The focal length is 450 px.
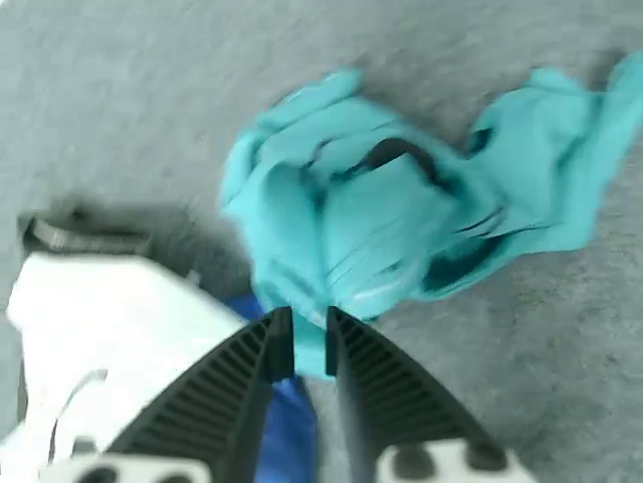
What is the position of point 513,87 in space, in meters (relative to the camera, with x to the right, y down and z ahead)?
(0.117, -0.094, 0.275)

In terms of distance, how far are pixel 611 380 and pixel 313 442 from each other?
17.5 centimetres

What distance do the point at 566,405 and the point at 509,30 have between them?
8.80 inches

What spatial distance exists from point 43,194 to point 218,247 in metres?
0.148

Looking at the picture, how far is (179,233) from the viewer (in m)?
0.318

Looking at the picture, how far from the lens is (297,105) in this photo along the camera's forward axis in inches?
10.68

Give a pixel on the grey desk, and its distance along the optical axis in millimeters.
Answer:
(122, 91), 335 millimeters

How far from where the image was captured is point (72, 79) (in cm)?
34.6

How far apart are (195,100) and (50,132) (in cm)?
12.0

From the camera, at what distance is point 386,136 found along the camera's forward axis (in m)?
0.239

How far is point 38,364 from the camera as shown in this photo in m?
0.285

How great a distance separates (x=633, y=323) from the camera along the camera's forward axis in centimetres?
25.4

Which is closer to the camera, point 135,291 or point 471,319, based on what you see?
point 135,291

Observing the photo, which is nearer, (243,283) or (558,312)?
(558,312)

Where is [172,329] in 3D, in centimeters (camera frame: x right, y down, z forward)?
(-7.5, 4.4, 23.1)

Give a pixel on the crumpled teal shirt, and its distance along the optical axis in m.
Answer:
(387,215), 0.212 m

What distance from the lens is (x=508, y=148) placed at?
0.243 meters

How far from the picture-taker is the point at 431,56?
0.943ft

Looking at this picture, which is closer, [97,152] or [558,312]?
[558,312]
